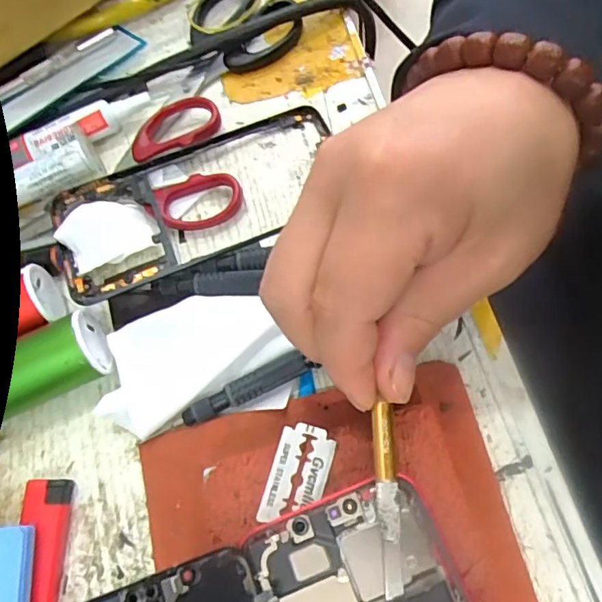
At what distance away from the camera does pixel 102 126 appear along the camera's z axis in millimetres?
312

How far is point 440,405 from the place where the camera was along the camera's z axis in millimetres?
236

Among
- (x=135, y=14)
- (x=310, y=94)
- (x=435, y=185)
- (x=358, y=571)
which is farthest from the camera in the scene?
(x=135, y=14)

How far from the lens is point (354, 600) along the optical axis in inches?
7.24

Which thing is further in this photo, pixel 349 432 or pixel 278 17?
pixel 278 17

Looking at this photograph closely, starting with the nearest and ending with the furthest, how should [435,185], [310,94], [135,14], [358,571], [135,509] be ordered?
[435,185]
[358,571]
[135,509]
[310,94]
[135,14]

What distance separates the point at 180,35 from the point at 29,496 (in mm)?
287

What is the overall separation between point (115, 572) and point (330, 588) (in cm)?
10.7

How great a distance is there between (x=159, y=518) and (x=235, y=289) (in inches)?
4.40

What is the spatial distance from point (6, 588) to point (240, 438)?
0.360ft

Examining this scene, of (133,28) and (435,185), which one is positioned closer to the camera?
(435,185)

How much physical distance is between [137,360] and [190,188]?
10.0cm

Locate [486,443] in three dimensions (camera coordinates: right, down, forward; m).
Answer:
(0.081, 0.062, 0.234)

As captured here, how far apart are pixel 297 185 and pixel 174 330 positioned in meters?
0.10

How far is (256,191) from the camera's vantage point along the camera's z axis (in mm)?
298

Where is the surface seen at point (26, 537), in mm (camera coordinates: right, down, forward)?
(-117, 100, 228)

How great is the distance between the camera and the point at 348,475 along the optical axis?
0.674ft

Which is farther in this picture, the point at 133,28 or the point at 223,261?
the point at 133,28

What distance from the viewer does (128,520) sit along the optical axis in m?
0.24

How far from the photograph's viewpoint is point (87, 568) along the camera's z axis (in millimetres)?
240

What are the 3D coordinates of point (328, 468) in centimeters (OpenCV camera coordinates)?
(1.0, 6.4, 20.7)

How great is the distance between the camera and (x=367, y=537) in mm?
191

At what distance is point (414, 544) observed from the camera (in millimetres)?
188
